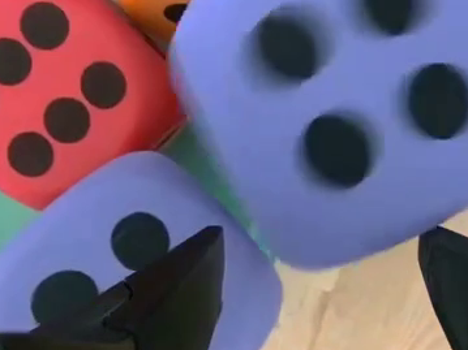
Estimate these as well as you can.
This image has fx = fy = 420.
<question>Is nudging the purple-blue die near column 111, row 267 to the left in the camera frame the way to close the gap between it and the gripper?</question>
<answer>no</answer>
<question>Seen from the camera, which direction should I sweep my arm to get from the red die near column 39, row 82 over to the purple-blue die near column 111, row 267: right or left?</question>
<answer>right</answer>
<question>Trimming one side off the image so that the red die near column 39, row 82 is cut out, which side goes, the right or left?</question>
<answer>left</answer>
